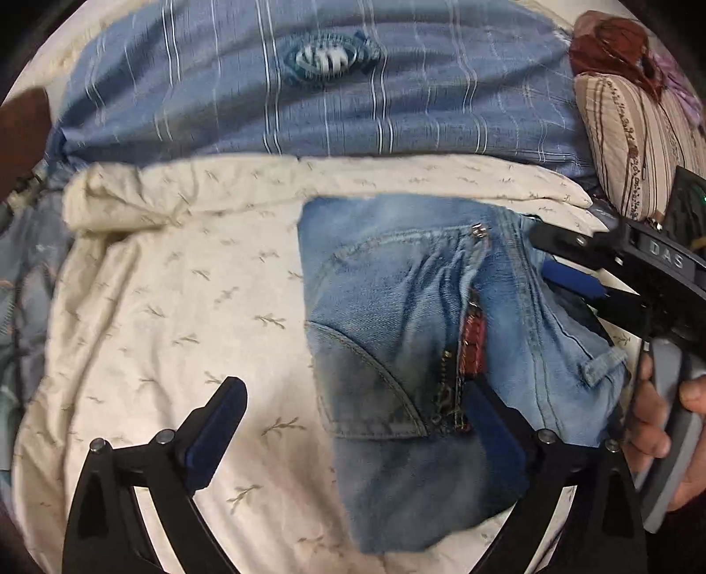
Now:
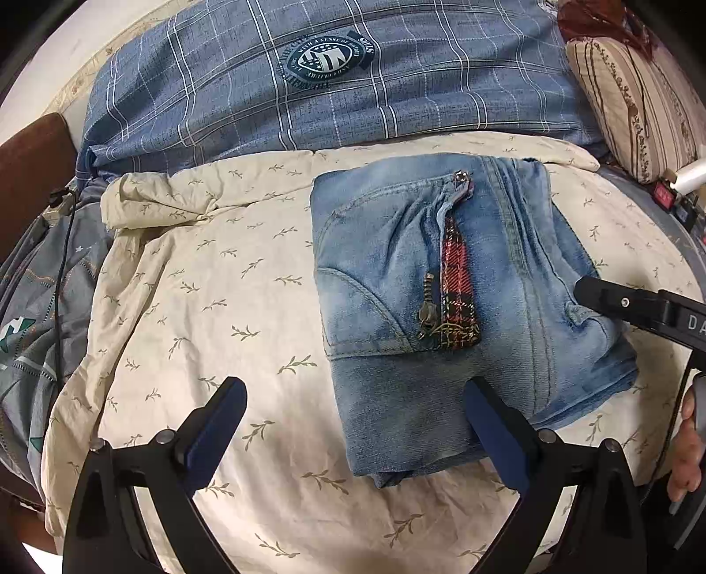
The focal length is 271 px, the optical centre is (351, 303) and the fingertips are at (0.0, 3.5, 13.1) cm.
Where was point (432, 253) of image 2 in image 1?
[450, 326]
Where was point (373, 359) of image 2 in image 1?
[384, 442]
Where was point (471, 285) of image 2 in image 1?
[486, 364]
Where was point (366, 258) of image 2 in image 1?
[377, 323]
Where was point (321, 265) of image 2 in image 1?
[318, 321]
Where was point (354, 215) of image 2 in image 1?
[360, 264]
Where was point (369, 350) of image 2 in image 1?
[381, 433]
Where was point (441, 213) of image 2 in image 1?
[465, 282]
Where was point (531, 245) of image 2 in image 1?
[541, 312]
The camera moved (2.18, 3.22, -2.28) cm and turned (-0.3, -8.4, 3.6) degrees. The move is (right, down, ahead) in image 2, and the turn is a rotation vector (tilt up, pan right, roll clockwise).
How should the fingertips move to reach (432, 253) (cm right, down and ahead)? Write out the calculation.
Match in image 1: (450, 326)
Lens distortion: small
Corrected for the turn = (450, 326) rotated by (0.3, 8.4, -3.6) degrees = (499, 318)
Shift in x = 499 - 432 = 67 px
Pixels from centre = 499 - 351 = 148 px
Depth = (focal length * move right - pixels from centre * move ahead) / shift = (271 * 2.18 - 148 * (-2.28)) / 67 = (590.78 - (-337.44)) / 67 = 928.22 / 67 = 13.9 cm
Right of the camera: about 4.3 cm
Down from the camera: about -2.7 cm
From the fingertips = (right, down, depth) - fingertips = (4.3, -2.7, 13.9) - (0.0, 3.5, 13.1) = (4.3, -6.2, 0.8) cm
Would closing now pinch that exact spot? no
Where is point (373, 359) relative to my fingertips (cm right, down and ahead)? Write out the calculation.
Match in image 1: (384, 442)
Lens distortion: too large to triangulate
Depth by eye: about 12.3 cm
Right of the camera = (x - centre x) * depth / focal length = (373 - 351) * 12.3 / 271 = 1.0 cm
Down from the camera = (y - centre y) * depth / focal length = (359 - 303) * 12.3 / 271 = 2.5 cm
From the fingertips = (right, down, depth) - fingertips = (1.0, 2.5, 12.3) - (0.0, 3.5, 13.1) = (1.0, -1.0, -0.8) cm
Would closing now pinch that exact spot? maybe
